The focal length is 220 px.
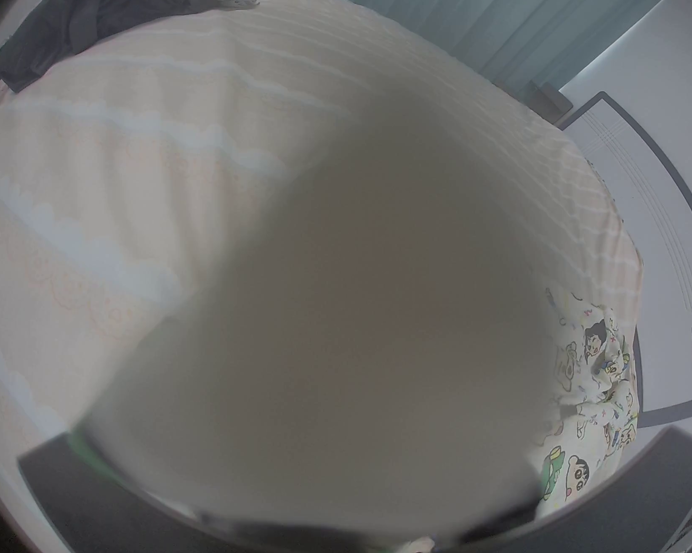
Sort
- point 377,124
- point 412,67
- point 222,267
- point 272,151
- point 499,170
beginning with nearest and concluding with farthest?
point 222,267
point 272,151
point 377,124
point 499,170
point 412,67

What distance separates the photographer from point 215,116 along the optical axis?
99 mm

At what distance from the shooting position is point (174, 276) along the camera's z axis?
73 millimetres

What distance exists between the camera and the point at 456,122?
0.21 m

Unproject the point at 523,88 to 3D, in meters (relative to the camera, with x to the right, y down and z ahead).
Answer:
(1.107, -1.192, 0.803)

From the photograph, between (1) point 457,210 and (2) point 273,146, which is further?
(1) point 457,210

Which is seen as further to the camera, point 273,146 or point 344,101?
point 344,101

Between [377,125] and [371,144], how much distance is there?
0.03 metres

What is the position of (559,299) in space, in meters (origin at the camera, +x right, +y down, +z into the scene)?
(0.224, 0.029, 0.166)

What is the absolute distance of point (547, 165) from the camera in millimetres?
361

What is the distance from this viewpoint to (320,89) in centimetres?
14.1

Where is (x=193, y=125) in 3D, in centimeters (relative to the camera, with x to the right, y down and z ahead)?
(-8.8, -8.3, 9.3)

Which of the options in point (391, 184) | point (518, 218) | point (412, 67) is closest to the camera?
point (391, 184)

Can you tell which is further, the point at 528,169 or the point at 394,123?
the point at 528,169

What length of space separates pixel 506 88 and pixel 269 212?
1.70 m

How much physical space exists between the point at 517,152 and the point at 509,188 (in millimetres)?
188

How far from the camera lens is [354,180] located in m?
0.12

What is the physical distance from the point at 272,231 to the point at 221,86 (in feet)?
0.41

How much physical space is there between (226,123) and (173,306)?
0.10 metres

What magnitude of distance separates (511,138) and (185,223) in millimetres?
530

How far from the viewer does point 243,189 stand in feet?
0.30

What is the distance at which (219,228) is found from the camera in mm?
84

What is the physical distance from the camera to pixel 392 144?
0.469 ft
